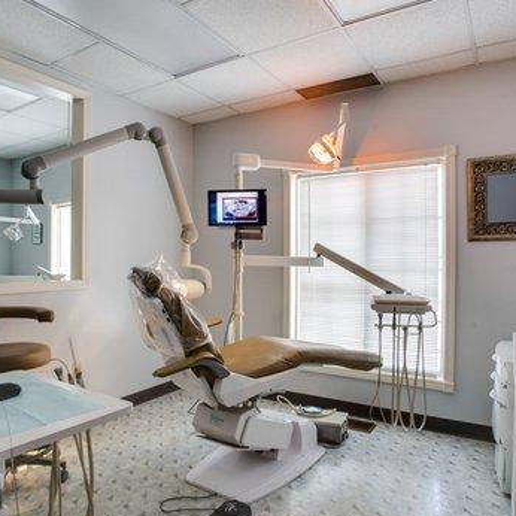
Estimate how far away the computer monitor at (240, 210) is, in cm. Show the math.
Endpoints: (207, 208), (266, 208)
Actual size ≈ 37.7 cm
Apparent size = 266 − 207 = 59 px
Focal length ≈ 420 px
Distance from the camera = focal length × actual size / apparent size = 420 × 37.7 / 59 = 268.4 cm
